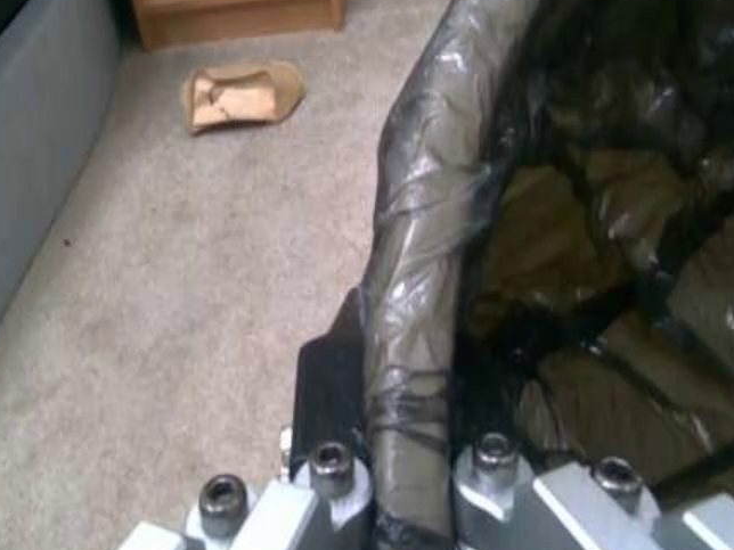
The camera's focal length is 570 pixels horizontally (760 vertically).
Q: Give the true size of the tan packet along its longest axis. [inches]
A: 7.9 inches
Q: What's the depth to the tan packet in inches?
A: 36.8 inches
